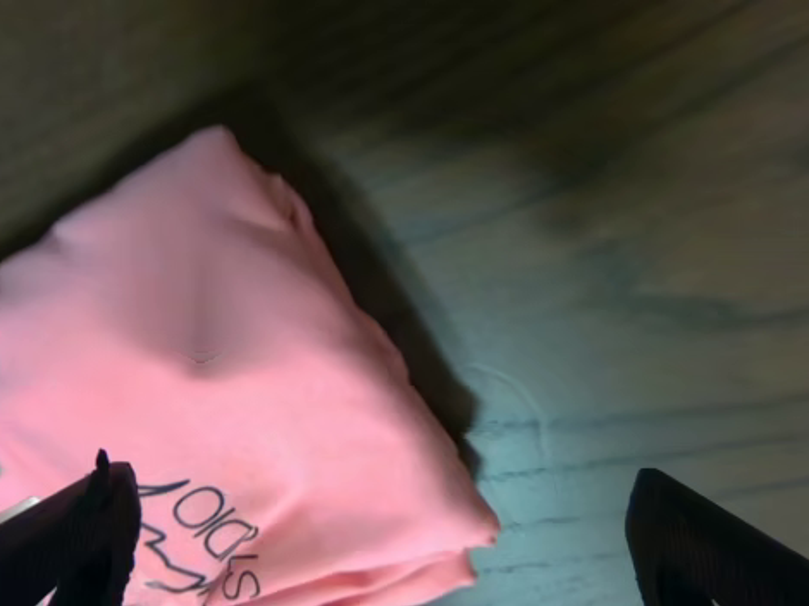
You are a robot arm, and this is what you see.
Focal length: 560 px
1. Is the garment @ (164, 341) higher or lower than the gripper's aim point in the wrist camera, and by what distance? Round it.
2 centimetres up
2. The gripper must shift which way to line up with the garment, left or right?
Left
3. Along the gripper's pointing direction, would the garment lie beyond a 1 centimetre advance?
Yes
